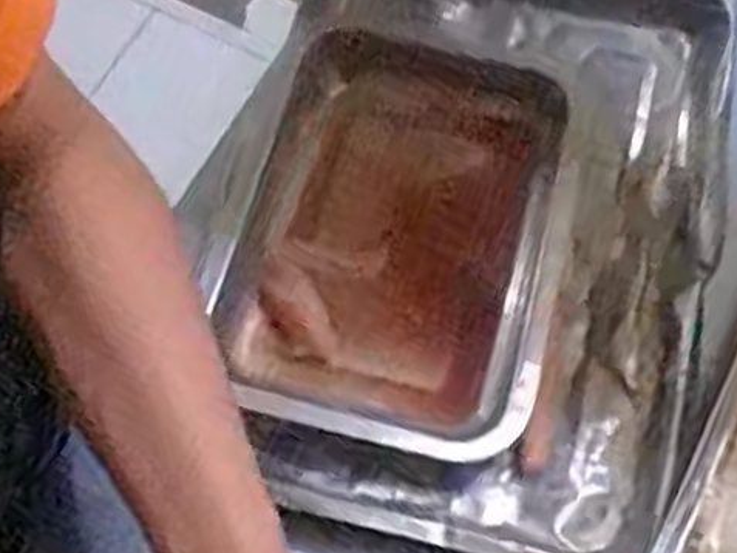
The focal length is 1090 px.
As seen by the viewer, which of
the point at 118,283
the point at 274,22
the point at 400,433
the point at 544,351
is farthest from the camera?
the point at 274,22

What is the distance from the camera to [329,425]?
0.578 meters

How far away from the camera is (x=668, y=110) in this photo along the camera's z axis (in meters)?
0.678

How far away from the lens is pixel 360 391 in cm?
61.9

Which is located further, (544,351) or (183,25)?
(183,25)

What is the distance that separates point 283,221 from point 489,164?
0.134 metres

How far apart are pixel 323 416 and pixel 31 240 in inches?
7.80

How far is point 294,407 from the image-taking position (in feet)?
1.894

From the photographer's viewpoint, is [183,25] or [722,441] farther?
[183,25]

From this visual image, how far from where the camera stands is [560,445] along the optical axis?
0.616m

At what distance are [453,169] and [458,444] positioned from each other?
189 millimetres

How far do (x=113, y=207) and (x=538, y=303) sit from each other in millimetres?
297

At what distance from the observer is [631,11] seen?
0.691 m

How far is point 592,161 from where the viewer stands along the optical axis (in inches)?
26.66

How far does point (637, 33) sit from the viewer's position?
0.691 m

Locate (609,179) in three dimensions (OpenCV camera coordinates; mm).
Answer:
(150, -60, 675)

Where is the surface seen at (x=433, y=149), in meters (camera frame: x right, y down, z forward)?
(0.041, -0.080, 0.682)

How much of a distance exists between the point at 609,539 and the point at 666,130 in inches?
10.07

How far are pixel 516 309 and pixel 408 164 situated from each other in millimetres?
113

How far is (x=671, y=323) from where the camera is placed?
2.054 feet

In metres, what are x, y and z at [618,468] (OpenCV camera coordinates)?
(0.139, 0.107, 0.606)

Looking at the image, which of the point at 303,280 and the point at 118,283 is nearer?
the point at 118,283

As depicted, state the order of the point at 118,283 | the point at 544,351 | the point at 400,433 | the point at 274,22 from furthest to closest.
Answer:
the point at 274,22
the point at 544,351
the point at 400,433
the point at 118,283
